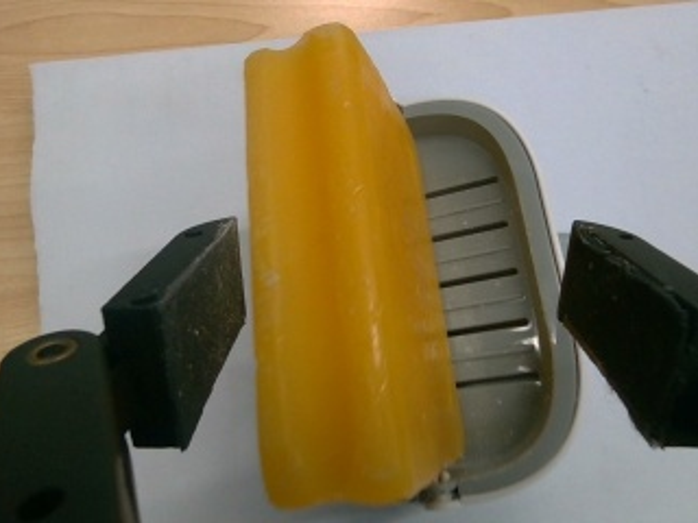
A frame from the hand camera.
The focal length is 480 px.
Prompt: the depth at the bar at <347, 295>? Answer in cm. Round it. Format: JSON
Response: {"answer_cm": 10}

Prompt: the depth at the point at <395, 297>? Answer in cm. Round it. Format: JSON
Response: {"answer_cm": 10}

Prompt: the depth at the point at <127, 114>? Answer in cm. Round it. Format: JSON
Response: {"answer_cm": 21}

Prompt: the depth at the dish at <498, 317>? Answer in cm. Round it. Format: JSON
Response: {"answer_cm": 16}

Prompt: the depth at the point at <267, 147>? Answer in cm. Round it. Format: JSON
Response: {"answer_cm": 11}

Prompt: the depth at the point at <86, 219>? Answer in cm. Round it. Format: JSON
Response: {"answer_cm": 20}

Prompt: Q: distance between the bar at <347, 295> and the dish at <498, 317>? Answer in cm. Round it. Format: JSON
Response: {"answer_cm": 8}

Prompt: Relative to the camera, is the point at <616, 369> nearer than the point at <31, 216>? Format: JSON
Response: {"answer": true}

